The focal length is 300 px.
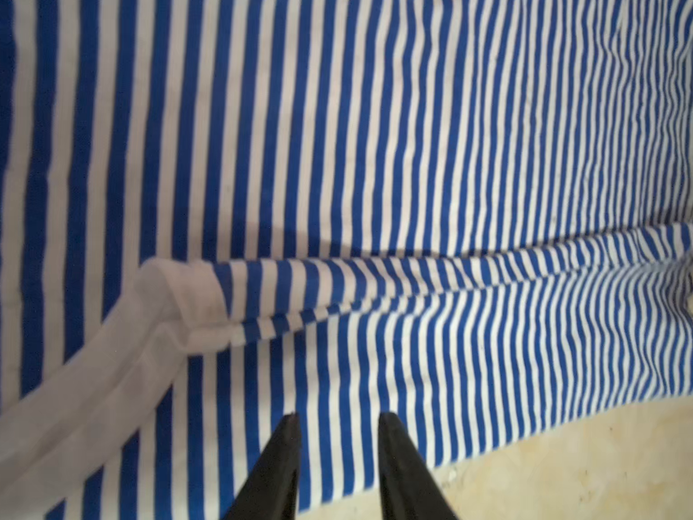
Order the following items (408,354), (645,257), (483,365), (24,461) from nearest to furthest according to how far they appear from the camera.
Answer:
1. (24,461)
2. (408,354)
3. (483,365)
4. (645,257)

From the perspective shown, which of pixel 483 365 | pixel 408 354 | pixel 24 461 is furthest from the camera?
pixel 483 365

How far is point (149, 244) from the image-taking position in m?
0.100

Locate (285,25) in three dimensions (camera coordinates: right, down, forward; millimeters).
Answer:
(-24, -84, 114)

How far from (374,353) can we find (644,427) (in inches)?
9.82

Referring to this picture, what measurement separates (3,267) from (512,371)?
22.3cm

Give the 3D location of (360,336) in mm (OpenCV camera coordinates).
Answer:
(6, 32, 135)

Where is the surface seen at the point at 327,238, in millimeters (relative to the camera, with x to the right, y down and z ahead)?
(-8, -8, 126)

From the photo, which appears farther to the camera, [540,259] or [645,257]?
[645,257]

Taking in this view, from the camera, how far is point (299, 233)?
121mm

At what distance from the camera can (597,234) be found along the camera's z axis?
0.669 feet

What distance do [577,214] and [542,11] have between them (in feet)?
0.360

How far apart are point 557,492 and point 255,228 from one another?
242 mm

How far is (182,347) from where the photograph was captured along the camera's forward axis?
0.104m

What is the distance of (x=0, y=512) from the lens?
0.088 m

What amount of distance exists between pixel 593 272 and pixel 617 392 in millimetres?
90

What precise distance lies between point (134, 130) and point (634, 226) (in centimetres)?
29.7

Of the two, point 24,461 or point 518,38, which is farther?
point 518,38

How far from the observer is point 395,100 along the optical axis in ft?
0.442

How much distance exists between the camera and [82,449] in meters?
0.096

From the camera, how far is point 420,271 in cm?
14.4

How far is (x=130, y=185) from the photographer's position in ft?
0.317

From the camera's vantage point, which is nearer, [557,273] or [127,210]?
[127,210]
